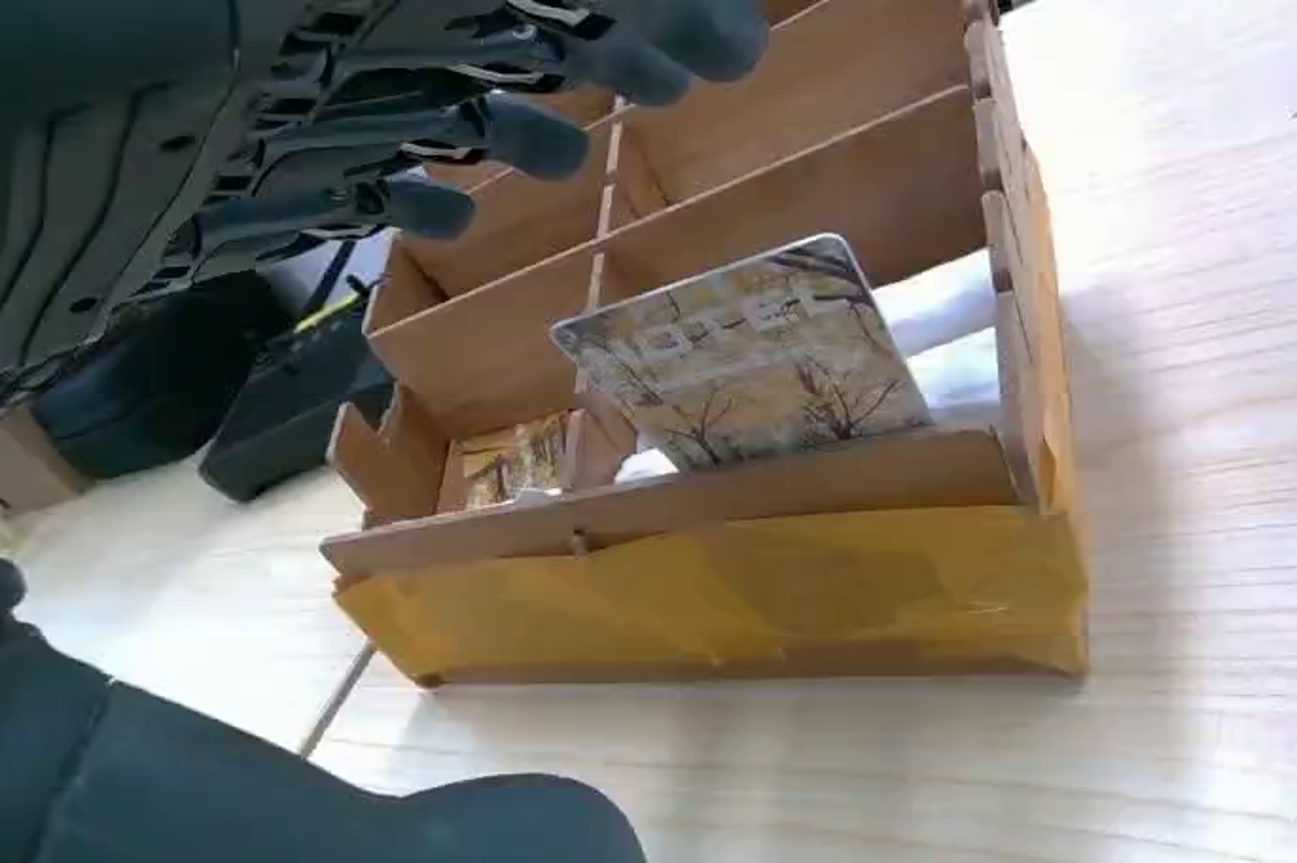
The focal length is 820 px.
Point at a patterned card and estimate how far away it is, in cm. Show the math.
Pixel: (745, 360)
Edge pixels: (626, 412), (884, 326)
Size in pixels = sqrt((884 - 626)**2 + (412 - 326)**2) = 272 px
Actual size ~ 4.8 cm
Depth = focal length * actual size / size in pixels = 820 * 4.8 / 272 = 14.5 cm
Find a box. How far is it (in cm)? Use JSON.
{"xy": [862, 557], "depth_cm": 16.1}
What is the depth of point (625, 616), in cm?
20.2
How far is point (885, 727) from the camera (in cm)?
17.4
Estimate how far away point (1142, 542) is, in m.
0.18
